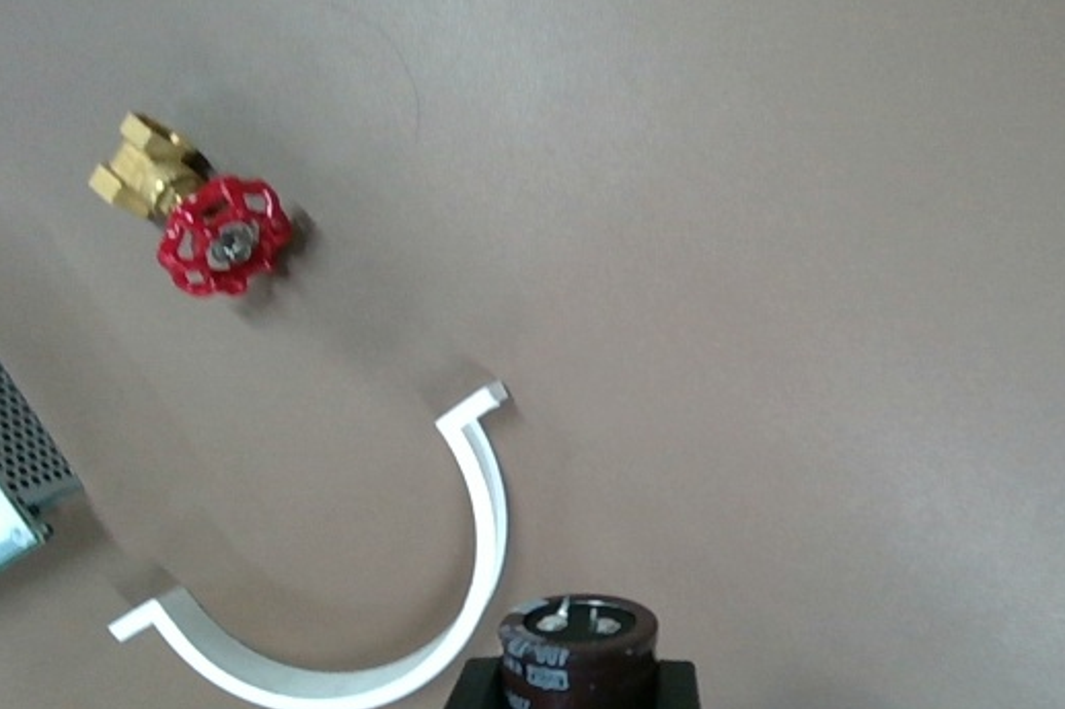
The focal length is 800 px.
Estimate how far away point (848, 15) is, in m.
0.306
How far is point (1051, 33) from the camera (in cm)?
30.3
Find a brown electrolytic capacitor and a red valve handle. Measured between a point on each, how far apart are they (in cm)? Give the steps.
Brown electrolytic capacitor: pixel (576, 650), depth ≈ 13.6 cm
Red valve handle: pixel (225, 237), depth ≈ 29.7 cm
Difference across the image ≈ 18.0 cm
Depth difference = 29.7 − 13.6 = 16.1 cm
Total distance = √(difference across the image² + depth difference²) = √(18.0² + 16.1²) = 24.1 cm
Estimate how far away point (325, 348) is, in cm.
33.8
